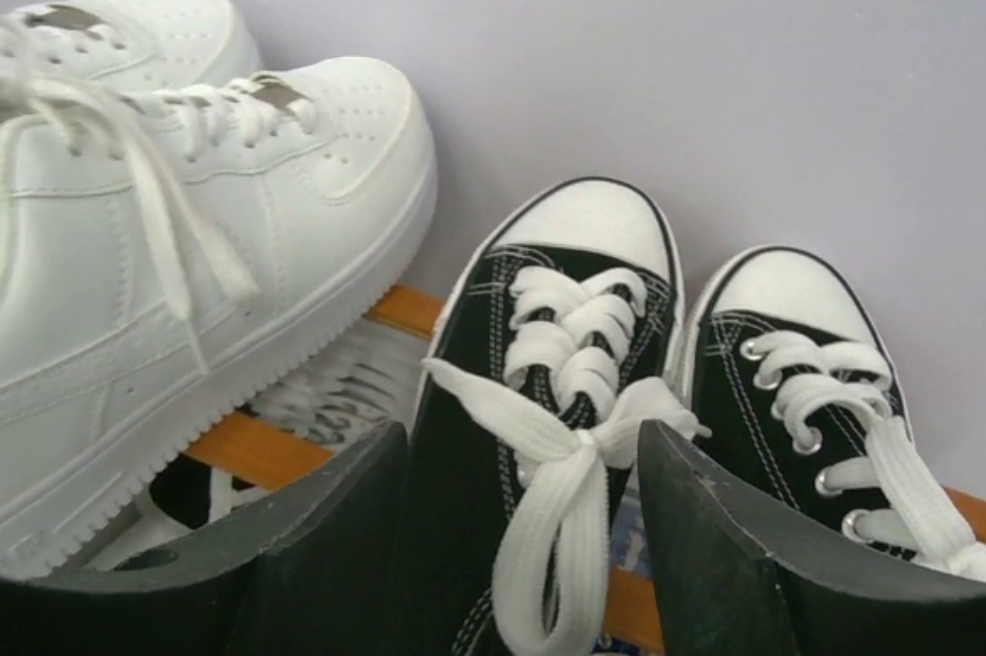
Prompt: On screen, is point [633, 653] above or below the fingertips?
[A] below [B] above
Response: [A] below

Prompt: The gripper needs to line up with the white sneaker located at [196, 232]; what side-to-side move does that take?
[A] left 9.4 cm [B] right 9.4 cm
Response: [A] left 9.4 cm

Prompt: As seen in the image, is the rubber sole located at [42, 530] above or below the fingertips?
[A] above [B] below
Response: [B] below

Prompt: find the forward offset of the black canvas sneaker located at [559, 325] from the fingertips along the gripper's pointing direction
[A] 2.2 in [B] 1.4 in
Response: [A] 2.2 in

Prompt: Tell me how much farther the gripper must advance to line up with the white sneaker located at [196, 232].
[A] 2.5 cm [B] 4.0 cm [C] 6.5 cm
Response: [C] 6.5 cm

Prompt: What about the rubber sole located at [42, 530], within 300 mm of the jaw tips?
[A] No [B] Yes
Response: [B] Yes

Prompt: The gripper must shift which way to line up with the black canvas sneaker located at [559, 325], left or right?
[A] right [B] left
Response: [A] right

